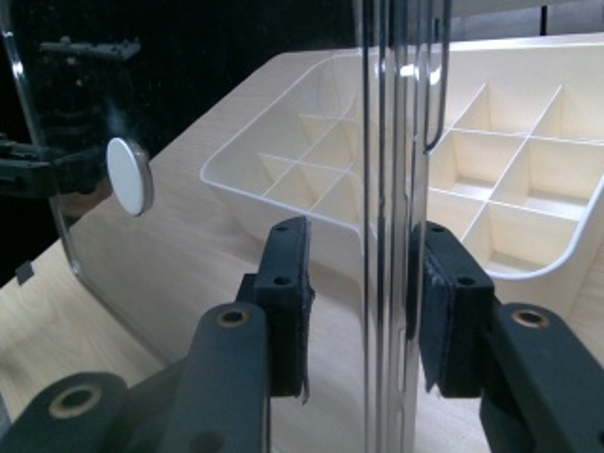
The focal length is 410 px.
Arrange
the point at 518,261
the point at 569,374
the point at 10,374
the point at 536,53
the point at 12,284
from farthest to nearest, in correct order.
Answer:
the point at 12,284, the point at 10,374, the point at 536,53, the point at 518,261, the point at 569,374

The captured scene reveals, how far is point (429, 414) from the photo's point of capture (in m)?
0.22

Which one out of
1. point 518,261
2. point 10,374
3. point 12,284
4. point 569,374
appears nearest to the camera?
point 569,374

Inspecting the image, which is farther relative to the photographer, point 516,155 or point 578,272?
point 516,155

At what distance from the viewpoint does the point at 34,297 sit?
49.2cm

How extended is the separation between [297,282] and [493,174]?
0.28 metres

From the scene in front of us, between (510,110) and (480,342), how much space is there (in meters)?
0.31

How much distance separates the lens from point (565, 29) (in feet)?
4.95

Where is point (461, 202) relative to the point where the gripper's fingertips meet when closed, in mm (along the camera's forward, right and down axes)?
(143, 87, -21)

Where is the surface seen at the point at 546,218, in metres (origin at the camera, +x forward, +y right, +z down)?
(0.220, 0.135, -0.005)

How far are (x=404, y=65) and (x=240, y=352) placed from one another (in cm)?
5.3

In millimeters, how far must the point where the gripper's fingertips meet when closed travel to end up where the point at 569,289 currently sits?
149

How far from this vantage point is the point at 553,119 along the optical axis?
0.29m

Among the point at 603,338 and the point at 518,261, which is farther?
the point at 518,261

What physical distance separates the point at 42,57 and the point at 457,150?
28.7cm

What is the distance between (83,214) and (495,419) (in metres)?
0.29

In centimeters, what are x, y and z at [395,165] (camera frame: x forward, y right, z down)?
(7.3, 1.7, -1.1)

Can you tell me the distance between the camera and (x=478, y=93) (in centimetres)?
31.9

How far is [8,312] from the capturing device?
0.49 meters

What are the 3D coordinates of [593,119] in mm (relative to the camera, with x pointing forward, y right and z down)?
(286, 212, -77)

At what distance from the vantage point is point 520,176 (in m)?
0.27

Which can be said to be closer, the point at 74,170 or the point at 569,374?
the point at 569,374

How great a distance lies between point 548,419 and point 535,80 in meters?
0.32

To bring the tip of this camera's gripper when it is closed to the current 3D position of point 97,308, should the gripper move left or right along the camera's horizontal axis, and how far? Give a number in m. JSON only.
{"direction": "left", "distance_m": 0.221}

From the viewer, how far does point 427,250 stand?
9.0 centimetres

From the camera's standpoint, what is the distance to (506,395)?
0.07 metres

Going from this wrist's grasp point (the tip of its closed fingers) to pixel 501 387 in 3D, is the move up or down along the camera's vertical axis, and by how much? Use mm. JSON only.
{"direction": "down", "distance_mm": 21}
